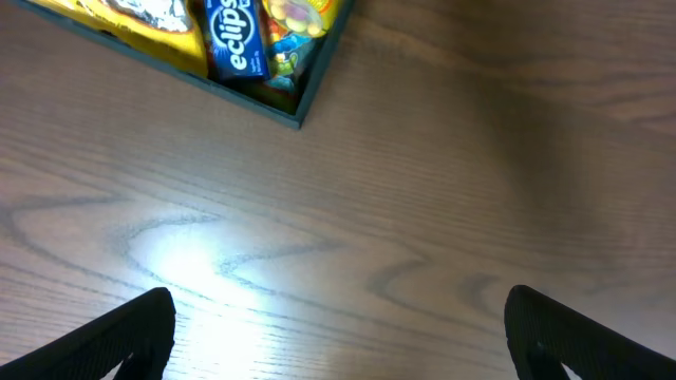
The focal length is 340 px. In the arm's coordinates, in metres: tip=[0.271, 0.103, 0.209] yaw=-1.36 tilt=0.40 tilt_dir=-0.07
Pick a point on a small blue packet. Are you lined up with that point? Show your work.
Small blue packet: at (238, 49)
Going straight down, the gripper lands at: (308, 214)
Error right in the picture ~ -0.052 m
Error up in the picture ~ 0.127 m
Picture right, in the arm's axes = (cos(yaw), sin(yaw)) = (cos(-1.36), sin(-1.36)) = (0.209, -0.978)
Picture up, in the arm's axes = (-sin(yaw), cos(yaw)) = (0.978, 0.209)
Move = error right * picture right + error up * picture up = -0.052 * (0.209, -0.978) + 0.127 * (0.978, 0.209) = (0.113, 0.077) m
Goal = tip + move = (0.271, 0.103) + (0.113, 0.077) = (0.384, 0.180) m
Distance to move = sqrt(0.113**2 + 0.077**2) = 0.137 m
Lined up (within 0.02 m)? 0.137 >= 0.02, so no
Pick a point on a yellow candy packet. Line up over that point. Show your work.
Yellow candy packet: at (153, 24)
Going straight down, the gripper lands at: (308, 214)
Error right in the picture ~ -0.106 m
Error up in the picture ~ 0.138 m
Picture right, in the arm's axes = (cos(yaw), sin(yaw)) = (cos(-1.36), sin(-1.36)) = (0.209, -0.978)
Picture up, in the arm's axes = (-sin(yaw), cos(yaw)) = (0.978, 0.209)
Move = error right * picture right + error up * picture up = -0.106 * (0.209, -0.978) + 0.138 * (0.978, 0.209) = (0.113, 0.133) m
Goal = tip + move = (0.271, 0.103) + (0.113, 0.133) = (0.384, 0.236) m
Distance to move = sqrt(0.113**2 + 0.133**2) = 0.175 m
Lined up before moving (within 0.02 m)? 0.175 >= 0.02, so no
